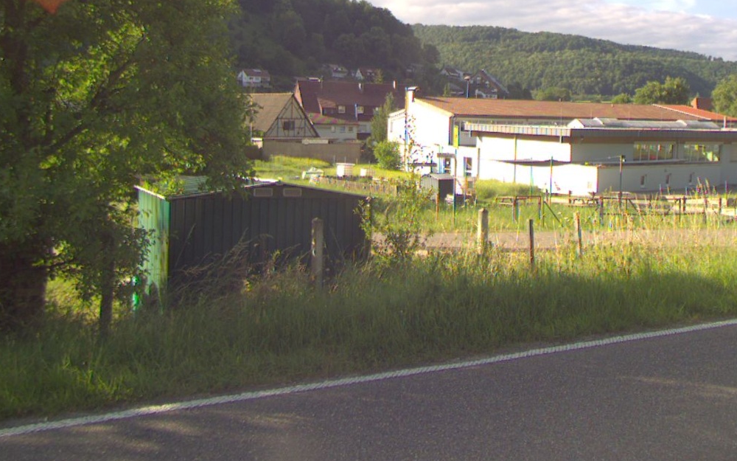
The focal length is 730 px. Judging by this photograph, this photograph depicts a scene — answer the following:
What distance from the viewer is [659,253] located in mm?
9898

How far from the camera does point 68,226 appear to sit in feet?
19.1

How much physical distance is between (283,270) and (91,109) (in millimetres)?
2430

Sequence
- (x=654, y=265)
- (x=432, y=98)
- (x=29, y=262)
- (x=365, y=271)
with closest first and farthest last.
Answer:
(x=29, y=262)
(x=365, y=271)
(x=654, y=265)
(x=432, y=98)

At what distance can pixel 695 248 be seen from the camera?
9.75m

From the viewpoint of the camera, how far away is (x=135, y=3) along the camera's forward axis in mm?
6024

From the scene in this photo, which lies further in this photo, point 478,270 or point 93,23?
point 478,270

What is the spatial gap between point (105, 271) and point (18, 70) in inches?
73.8

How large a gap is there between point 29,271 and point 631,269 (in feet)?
19.4

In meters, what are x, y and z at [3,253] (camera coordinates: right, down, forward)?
(-3.69, 0.21, 7.45)

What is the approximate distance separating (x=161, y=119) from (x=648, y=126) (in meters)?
59.3

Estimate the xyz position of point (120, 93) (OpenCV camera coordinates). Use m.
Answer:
(-1.98, -1.06, 5.76)

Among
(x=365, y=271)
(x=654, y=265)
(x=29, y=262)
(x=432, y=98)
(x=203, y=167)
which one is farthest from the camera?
(x=432, y=98)

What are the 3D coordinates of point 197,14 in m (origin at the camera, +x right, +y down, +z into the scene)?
(-1.61, -1.96, 6.73)

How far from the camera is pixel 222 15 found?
263 inches

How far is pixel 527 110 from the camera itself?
248 ft

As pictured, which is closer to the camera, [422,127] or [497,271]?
[497,271]

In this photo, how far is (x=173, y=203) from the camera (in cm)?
803

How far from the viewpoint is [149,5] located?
6592mm

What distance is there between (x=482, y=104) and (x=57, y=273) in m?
71.3

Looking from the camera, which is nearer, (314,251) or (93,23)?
(93,23)

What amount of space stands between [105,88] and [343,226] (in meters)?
3.35

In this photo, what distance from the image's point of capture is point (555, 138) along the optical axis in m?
57.7
